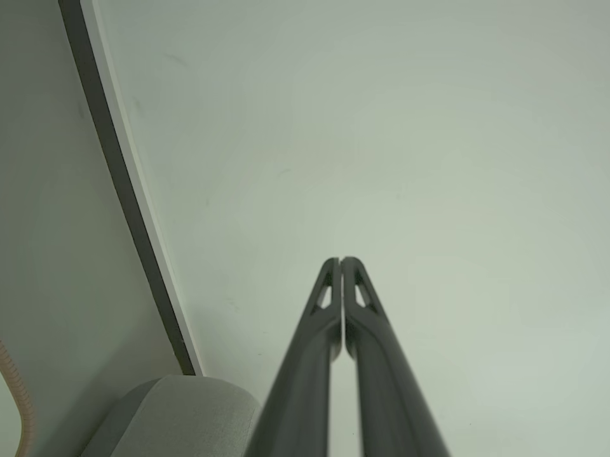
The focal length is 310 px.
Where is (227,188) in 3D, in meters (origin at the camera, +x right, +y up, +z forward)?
(-0.165, 0.086, 0.682)

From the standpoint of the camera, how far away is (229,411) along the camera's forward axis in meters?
0.621

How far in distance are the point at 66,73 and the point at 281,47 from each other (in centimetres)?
39.0

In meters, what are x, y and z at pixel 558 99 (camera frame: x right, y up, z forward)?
(0.460, 0.236, 0.516)

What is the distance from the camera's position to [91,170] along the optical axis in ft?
2.128

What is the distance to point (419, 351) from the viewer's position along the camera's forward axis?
0.828m

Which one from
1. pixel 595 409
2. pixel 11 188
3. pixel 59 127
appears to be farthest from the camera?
pixel 595 409

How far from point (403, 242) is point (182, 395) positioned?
22.80 inches

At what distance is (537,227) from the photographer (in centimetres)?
62.4

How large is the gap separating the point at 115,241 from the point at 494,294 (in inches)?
35.28

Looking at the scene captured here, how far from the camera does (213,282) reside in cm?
80.3

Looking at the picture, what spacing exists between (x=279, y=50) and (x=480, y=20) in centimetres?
34.2

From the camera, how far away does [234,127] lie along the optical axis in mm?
622

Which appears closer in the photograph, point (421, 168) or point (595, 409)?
point (421, 168)

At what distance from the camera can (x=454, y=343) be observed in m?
0.800

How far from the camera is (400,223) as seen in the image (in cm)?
66.8

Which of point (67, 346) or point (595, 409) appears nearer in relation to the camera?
point (67, 346)

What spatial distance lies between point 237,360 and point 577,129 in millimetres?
1008

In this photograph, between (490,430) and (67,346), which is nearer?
(67,346)

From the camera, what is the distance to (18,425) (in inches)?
13.72

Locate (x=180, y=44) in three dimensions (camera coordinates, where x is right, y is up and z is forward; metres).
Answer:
(-0.219, 0.325, 0.569)

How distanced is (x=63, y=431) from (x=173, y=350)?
14.47 inches

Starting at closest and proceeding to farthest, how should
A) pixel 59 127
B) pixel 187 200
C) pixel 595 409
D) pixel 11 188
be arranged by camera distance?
pixel 11 188 < pixel 59 127 < pixel 187 200 < pixel 595 409
